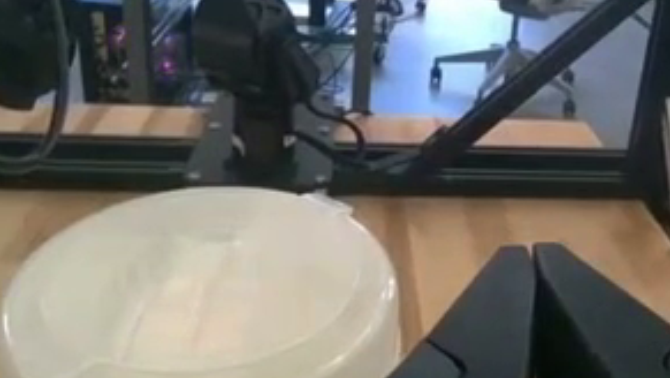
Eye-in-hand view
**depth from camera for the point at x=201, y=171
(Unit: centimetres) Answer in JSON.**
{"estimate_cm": 68.2}

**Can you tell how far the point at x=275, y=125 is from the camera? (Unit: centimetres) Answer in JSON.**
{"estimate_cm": 67.7}

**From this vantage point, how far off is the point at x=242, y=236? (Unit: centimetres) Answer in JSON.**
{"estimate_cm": 22.6}

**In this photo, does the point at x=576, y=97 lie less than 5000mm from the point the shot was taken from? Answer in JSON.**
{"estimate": true}

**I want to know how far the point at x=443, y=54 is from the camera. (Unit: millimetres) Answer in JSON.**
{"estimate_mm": 3526}

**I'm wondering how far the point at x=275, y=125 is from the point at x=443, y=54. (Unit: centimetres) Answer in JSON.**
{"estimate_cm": 296.5}

